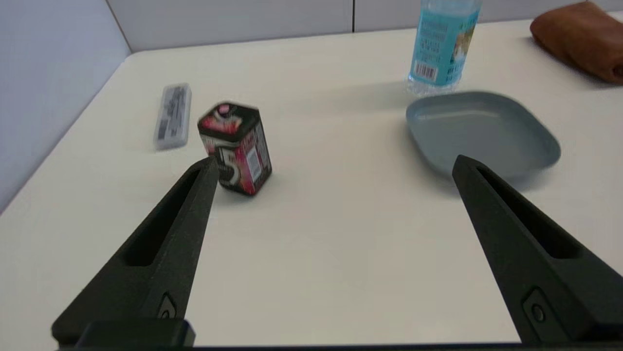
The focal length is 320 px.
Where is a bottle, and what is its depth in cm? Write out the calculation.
Position in the image: (448, 16)
Edge pixels: (415, 42), (467, 50)
Size in pixels = √((467 - 415)² + (50 - 42)²) = 53 px
Real size ≈ 6.0 cm
Distance = focal length · real size / size in pixels = 320 · 6.0 / 53 = 36.2 cm
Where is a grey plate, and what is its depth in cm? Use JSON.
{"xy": [477, 125], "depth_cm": 36.2}
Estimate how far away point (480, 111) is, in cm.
37.4
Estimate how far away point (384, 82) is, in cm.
44.4
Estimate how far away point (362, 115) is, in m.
0.394
